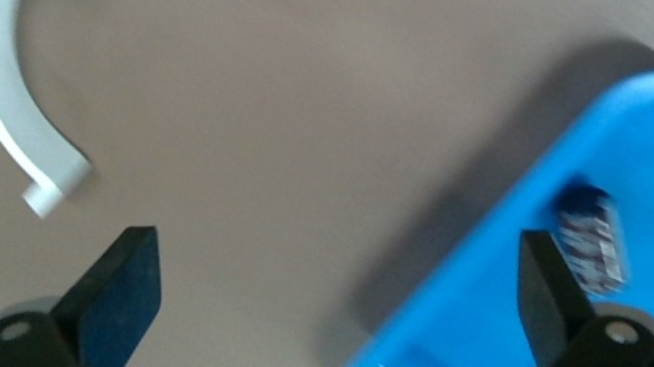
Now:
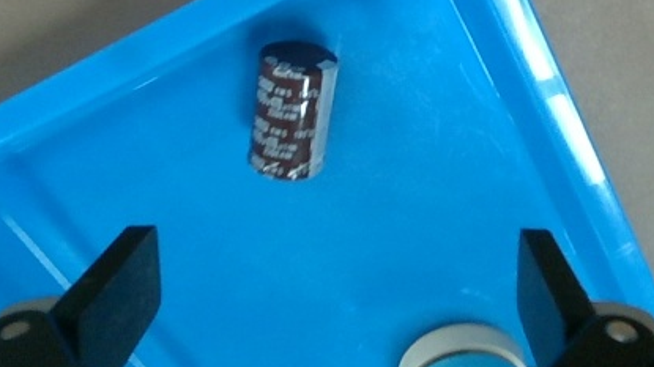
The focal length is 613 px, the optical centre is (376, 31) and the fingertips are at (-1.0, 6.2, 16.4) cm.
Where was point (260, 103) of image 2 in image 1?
[568, 245]
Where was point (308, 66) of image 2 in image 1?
[592, 209]
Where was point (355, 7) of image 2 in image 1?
[618, 158]
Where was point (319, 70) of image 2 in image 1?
[601, 208]
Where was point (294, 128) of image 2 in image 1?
[599, 255]
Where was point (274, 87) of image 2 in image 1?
[574, 231]
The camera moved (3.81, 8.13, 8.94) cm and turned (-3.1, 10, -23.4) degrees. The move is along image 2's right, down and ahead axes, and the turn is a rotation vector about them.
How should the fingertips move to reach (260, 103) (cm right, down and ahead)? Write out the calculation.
Same point in image 1: (568, 245)
Lens distortion: small
Without the rotation = (568, 245) rotated by (3.1, -10, 23.4) degrees = (367, 239)
Disparity in y = 239 − 103 = 136 px
Pixels from centre = 239 − 31 = 208 px
Depth = (focal length × move down − pixels from centre × move ahead) ÷ disparity = (613 × 8.13 − 208 × 8.94) ÷ 136 = (4983.69 − 1859.52) ÷ 136 = 3124.17 ÷ 136 = 23.0 cm
Right of the camera = (x − centre x) × depth ÷ focal length = (260 − 376) × 23.0 ÷ 613 = -4.4 cm
Down from the camera = (y − centre y) × depth ÷ focal length = (103 − 31) × 23.0 ÷ 613 = 2.7 cm
From the fingertips = (right, down, depth) − fingertips = (-4.4, 2.7, 23.0) − (-1.0, 6.2, 16.4) = (-3.4, -3.5, 6.6) cm
Between the fingers? no
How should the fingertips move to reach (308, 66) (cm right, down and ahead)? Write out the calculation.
Same point in image 1: (592, 209)
Lens distortion: small
Without the rotation = (592, 209) rotated by (3.1, -10, 23.4) degrees = (402, 215)
Disparity in y = 215 − 66 = 149 px
Pixels from centre = 215 − 31 = 184 px
Depth = (focal length × move down − pixels from centre × move ahead) ÷ disparity = (613 × 8.13 − 184 × 8.94) ÷ 149 = (4983.69 − 1644.96) ÷ 149 = 3338.73 ÷ 149 = 22.4 cm
Right of the camera = (x − centre x) × depth ÷ focal length = (308 − 376) × 22.4 ÷ 613 = -2.5 cm
Down from the camera = (y − centre y) × depth ÷ focal length = (66 − 31) × 22.4 ÷ 613 = 1.3 cm
From the fingertips = (right, down, depth) − fingertips = (-2.5, 1.3, 22.4) − (-1.0, 6.2, 16.4) = (-1.5, -4.9, 6.0) cm
Between the fingers? no
